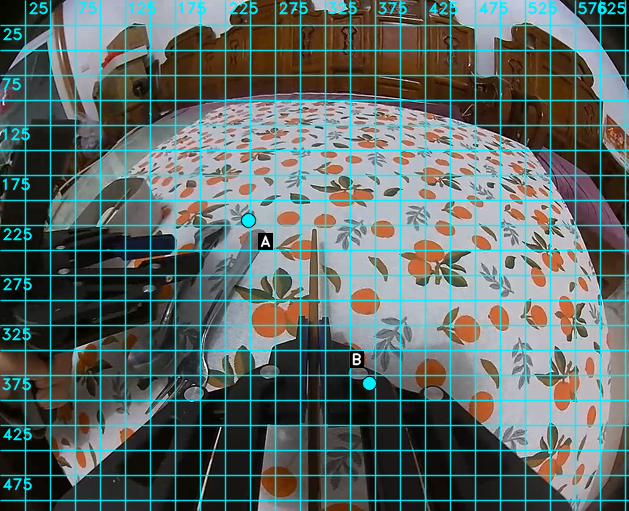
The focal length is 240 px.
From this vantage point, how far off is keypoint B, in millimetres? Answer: ~74 mm
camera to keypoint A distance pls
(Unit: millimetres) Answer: ~230 mm
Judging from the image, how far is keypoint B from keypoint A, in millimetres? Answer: ~196 mm
